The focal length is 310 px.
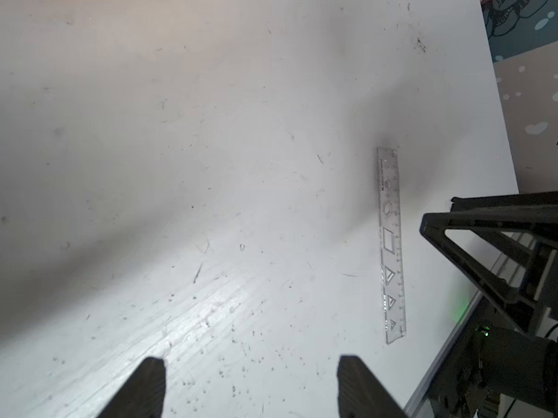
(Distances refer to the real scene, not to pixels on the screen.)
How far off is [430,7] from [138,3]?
33.1 centimetres

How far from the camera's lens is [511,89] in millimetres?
524

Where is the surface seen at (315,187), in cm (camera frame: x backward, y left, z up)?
(-23.2, -2.6, 1.6)

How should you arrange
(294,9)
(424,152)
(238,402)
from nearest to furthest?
1. (238,402)
2. (294,9)
3. (424,152)

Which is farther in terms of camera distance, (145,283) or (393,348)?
(393,348)

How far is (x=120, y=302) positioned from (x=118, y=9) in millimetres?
138

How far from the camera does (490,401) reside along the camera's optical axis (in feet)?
1.283

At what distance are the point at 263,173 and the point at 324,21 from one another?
13.2cm

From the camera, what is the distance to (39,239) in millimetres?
126

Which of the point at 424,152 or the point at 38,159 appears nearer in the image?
the point at 38,159

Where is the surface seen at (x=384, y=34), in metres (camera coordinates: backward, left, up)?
(-0.291, -0.098, 0.154)

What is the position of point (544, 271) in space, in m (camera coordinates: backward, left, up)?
(-0.171, -0.134, -0.029)

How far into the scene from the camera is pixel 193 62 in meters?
0.171

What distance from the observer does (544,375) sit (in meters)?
0.317

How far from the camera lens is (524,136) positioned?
541 millimetres

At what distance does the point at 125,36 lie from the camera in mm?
148

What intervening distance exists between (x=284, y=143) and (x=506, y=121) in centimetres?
51.4

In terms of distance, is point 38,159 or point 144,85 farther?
point 144,85

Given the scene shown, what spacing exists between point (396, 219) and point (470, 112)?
0.209 metres

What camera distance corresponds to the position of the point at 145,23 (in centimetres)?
15.4

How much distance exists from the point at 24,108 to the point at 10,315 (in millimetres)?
82

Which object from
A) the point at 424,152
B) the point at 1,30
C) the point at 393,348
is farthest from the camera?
the point at 424,152

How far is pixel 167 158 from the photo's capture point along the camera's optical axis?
161 millimetres
